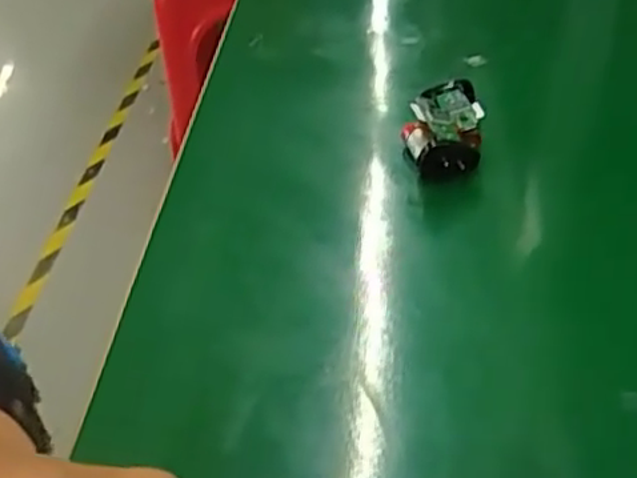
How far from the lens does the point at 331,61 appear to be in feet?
1.823

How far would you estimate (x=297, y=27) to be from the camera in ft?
2.004

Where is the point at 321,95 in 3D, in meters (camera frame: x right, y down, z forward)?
(0.003, -0.094, 0.529)

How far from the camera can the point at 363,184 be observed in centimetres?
43.6

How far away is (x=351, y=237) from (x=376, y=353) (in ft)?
0.244

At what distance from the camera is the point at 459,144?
1.407 ft

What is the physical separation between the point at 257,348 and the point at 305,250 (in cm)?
6.6

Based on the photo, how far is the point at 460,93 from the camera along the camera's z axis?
0.466 metres

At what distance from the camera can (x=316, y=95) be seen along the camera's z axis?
1.736 feet

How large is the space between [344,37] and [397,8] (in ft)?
0.234

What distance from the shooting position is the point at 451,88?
1.526 ft

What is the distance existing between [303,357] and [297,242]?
7.9 centimetres

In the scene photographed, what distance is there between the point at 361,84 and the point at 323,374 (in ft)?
0.812

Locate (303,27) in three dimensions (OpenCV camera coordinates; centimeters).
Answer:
(-1.1, -16.0, 61.0)

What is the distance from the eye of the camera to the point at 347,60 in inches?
21.74

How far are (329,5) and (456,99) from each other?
0.218 metres

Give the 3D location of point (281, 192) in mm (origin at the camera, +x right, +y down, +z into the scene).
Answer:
(-20, -26, 449)

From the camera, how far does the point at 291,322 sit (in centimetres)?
36.9
